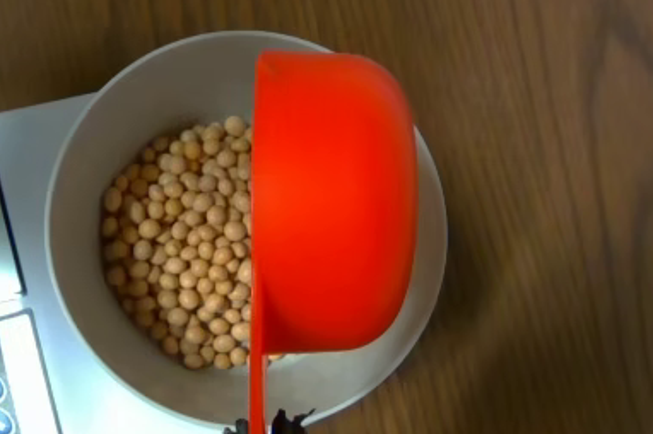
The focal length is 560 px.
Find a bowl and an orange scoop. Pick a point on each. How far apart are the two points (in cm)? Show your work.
Bowl: pixel (183, 86), depth ≈ 17.7 cm
Orange scoop: pixel (332, 158), depth ≈ 9.5 cm
Gap across the image ≈ 5.4 cm
Depth gap = 17.7 - 9.5 = 8.2 cm
Total distance = √(gap across the image² + depth gap²) = √(5.4² + 8.2²) = 9.8 cm
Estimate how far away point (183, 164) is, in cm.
19.0
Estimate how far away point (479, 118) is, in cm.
26.3
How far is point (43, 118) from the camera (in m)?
0.21
